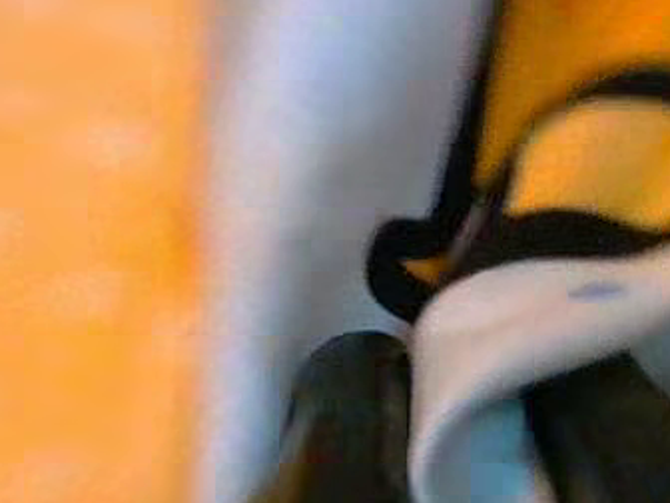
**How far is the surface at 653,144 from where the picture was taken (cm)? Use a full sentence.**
In this image, the depth of the surface at 653,144 is roughly 8.6 cm.

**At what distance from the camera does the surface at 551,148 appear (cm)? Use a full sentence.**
The picture puts the surface at 551,148 at a depth of 9.0 cm.

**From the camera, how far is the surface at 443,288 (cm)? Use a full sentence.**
The picture puts the surface at 443,288 at a depth of 8.8 cm.

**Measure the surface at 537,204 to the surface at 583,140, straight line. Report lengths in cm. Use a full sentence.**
In the real scene, the surface at 537,204 and the surface at 583,140 are separated by 0.9 cm, point to point.

